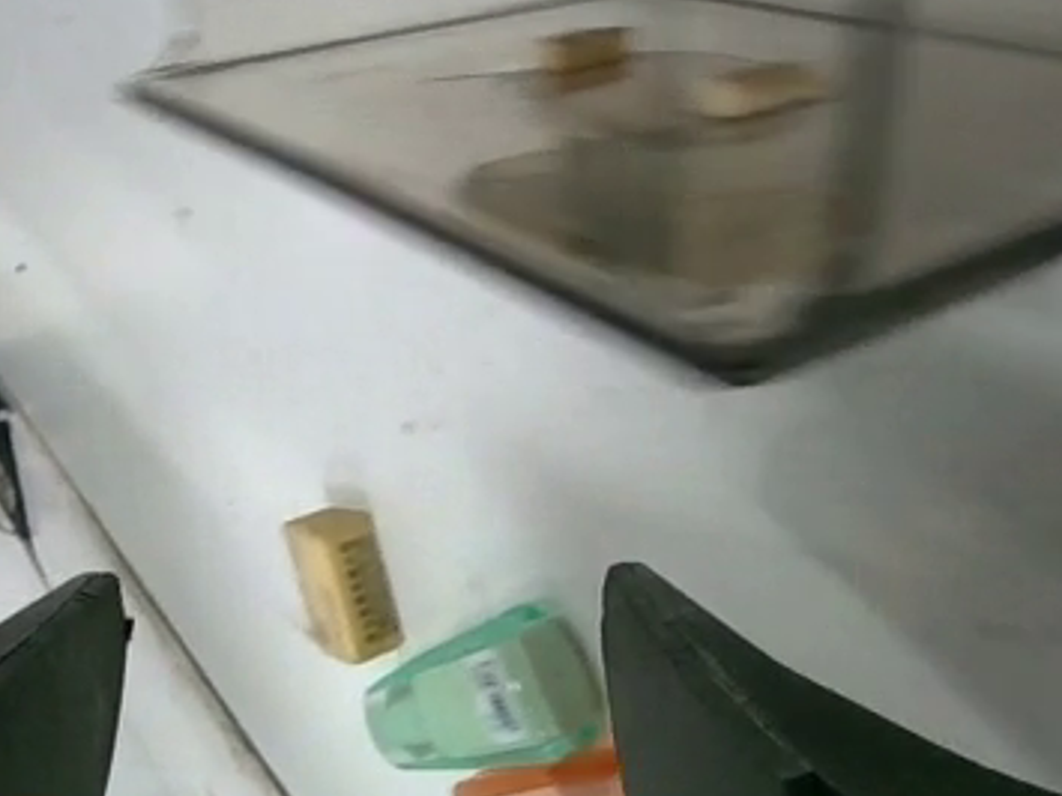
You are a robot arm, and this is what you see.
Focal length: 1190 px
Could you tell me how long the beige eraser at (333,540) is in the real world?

35 mm.

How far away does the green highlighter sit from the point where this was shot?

204 mm.

